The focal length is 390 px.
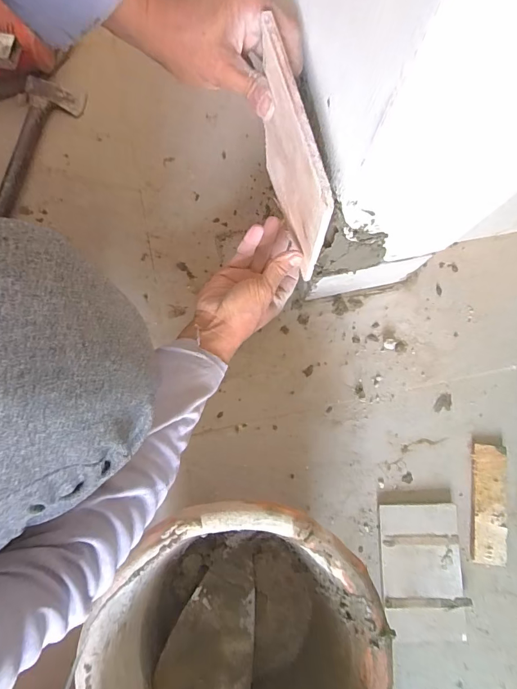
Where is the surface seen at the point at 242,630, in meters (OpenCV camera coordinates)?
(-0.016, 0.300, 0.401)

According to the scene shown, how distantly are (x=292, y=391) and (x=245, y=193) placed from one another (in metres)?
0.293

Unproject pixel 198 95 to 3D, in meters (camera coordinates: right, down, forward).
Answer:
(-0.090, -0.372, 0.583)

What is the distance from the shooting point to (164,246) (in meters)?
0.542

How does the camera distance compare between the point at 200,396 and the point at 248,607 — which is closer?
the point at 200,396

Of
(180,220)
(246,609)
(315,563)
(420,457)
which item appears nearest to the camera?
(315,563)

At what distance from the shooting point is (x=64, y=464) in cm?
15.7

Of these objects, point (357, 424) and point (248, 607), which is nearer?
point (248, 607)

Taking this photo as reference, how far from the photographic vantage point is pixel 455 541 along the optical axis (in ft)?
1.525

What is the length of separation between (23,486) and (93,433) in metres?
0.032

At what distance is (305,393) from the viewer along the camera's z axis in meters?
0.512

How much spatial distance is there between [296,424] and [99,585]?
0.955 ft

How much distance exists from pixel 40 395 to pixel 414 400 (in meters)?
0.473

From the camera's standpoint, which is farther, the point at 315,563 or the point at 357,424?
the point at 357,424

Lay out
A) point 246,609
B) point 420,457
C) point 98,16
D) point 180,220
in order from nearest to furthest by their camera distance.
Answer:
point 98,16, point 246,609, point 420,457, point 180,220

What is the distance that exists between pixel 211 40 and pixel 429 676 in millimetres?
682

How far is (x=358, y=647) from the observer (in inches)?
12.94

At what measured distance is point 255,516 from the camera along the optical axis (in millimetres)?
330

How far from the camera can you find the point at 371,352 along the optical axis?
1.709 ft

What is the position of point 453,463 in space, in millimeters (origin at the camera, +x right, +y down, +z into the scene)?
(252, 153, 494)

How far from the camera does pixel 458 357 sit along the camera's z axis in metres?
0.522

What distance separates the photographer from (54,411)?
0.470 ft

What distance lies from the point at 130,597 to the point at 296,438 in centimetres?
25.1
